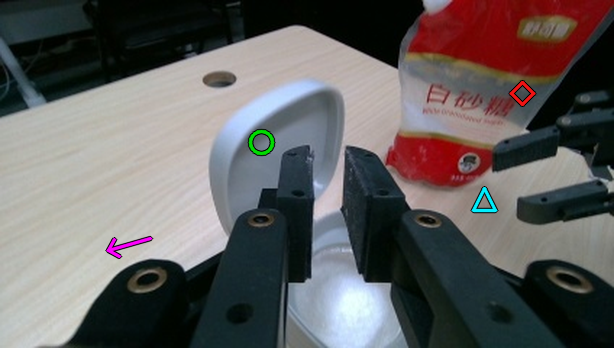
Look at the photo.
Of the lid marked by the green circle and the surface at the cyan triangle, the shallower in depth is the lid marked by the green circle.
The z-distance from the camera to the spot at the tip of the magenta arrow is 26.4 cm.
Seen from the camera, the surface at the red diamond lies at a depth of 26.0 cm.
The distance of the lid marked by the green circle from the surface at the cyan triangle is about 30.0 cm.
